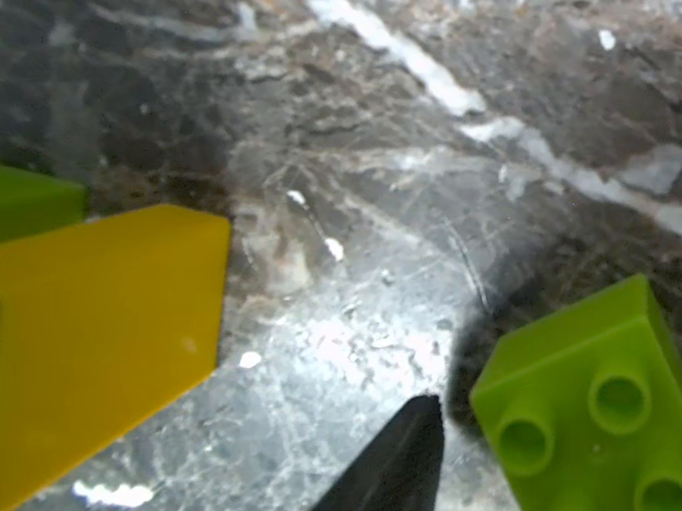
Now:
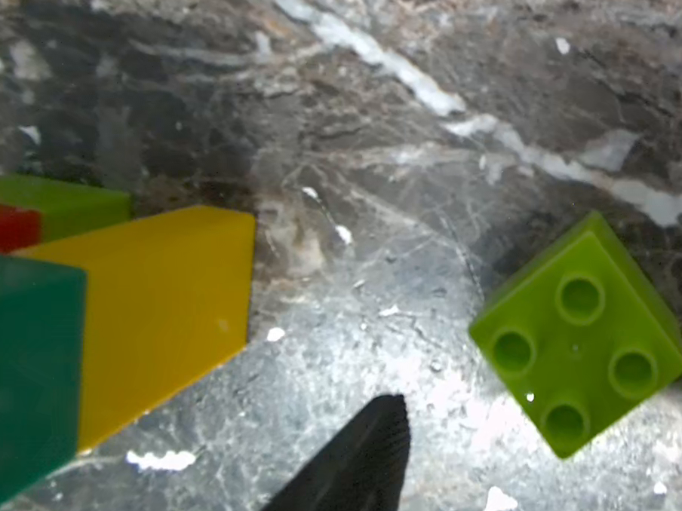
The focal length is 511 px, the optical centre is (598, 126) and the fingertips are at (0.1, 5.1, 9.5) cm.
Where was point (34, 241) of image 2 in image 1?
out of view
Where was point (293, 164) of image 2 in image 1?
[277, 163]
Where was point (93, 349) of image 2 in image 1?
[1, 397]
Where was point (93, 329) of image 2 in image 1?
[2, 372]
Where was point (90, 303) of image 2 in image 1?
[3, 336]
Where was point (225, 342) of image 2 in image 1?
[192, 367]
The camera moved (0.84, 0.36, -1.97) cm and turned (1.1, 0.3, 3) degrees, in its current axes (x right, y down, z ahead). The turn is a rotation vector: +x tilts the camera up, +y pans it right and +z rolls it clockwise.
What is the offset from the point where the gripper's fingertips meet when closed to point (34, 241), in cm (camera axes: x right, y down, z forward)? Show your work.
Same point in image 1: out of view, so can't triangulate
Estimated depth ≈ 10.4 cm
Right of the camera ≈ -11.6 cm
Down from the camera ≈ 2.2 cm
From the fingertips = (right, down, depth) - fingertips = (-11.6, 2.2, 10.4) - (0.1, 5.1, 9.5) = (-11.7, -2.9, 0.9) cm
Is that point where the fingertips would close? no
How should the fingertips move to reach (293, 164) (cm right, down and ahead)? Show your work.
Same point in image 1: (277, 163)
Lens distortion: small
With the camera's turn undone = (277, 163) rotated by (-1.1, -0.3, -3) degrees = (275, 190)
Parallax in y = 190 - 164 = 26 px
Pixels from centre = 190 - 126 = 64 px
Depth = (focal length * move down - pixels from centre * move ahead) / parallax = (511 * 0.36 - 64 * (-1.97)) / 26 = (183.96 - (-126.08)) / 26 = 310.04 / 26 = 11.9 cm
Right of the camera = (x - centre x) * depth / focal length = (293 - 598) * 11.9 / 511 = -7.1 cm
Down from the camera = (y - centre y) * depth / focal length = (164 - 126) * 11.9 / 511 = 0.9 cm
From the fingertips = (right, down, depth) - fingertips = (-7.1, 0.9, 11.9) - (0.1, 5.1, 9.5) = (-7.2, -4.2, 2.4) cm
Is that point where the fingertips would close? no
